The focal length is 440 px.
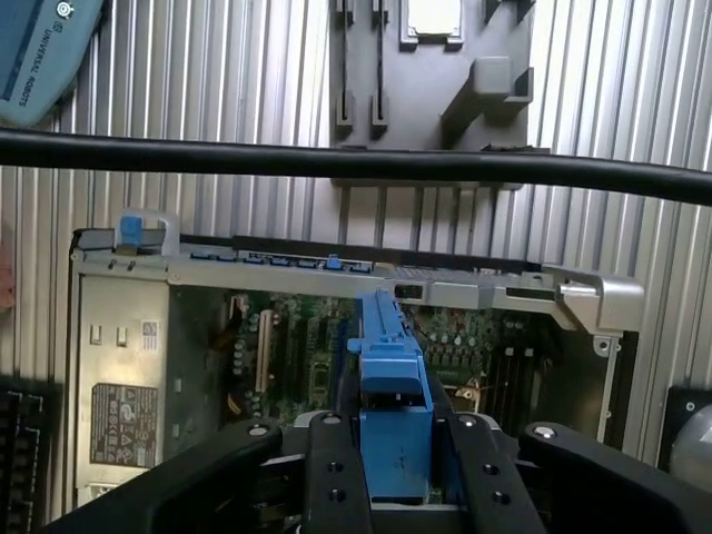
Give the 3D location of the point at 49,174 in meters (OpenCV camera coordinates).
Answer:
(-0.340, -0.109, 0.481)

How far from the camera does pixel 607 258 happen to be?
474 millimetres

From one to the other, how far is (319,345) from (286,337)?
0.037 meters

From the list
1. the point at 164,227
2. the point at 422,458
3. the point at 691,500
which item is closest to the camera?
the point at 691,500

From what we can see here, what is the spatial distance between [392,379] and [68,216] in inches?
19.70

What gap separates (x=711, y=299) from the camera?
474 mm

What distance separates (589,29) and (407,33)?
192 mm

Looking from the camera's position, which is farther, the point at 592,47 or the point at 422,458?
the point at 592,47

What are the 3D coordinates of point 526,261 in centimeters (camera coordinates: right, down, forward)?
(17.9, -1.0, 45.7)

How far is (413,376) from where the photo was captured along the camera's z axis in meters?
0.122

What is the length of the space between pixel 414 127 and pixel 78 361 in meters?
0.371

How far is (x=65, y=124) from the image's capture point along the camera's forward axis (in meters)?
0.465

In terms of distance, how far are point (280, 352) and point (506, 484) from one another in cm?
40.9

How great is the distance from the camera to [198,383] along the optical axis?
39.4 cm

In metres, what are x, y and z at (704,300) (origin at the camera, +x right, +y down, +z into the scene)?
(0.383, 0.032, 0.474)

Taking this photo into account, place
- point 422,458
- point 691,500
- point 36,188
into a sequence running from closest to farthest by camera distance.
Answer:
1. point 691,500
2. point 422,458
3. point 36,188

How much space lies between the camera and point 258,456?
0.098m

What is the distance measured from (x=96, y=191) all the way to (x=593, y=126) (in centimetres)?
54.0

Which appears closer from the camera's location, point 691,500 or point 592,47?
point 691,500

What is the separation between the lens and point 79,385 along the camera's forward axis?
1.076 ft

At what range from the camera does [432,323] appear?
0.471 m

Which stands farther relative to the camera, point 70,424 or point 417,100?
point 417,100

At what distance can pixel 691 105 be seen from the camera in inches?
18.05
